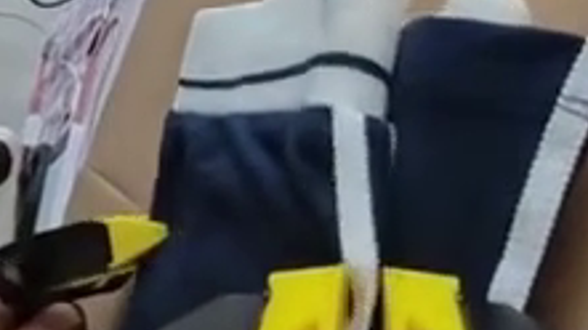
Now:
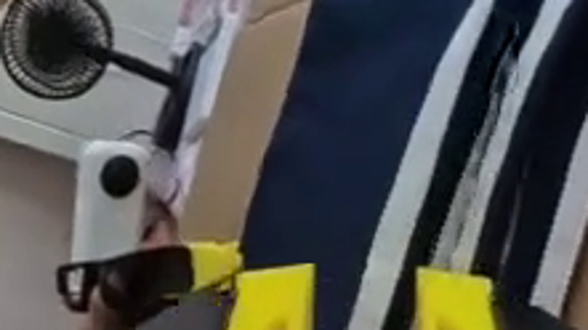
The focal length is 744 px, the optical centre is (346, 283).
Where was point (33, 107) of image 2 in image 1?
out of view
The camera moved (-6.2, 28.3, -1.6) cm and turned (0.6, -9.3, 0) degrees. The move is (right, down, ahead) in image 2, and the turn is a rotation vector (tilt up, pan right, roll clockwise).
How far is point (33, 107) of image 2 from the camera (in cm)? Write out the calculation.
In image 1: out of view, so can't triangulate
Depth by eye ≈ 204.1 cm
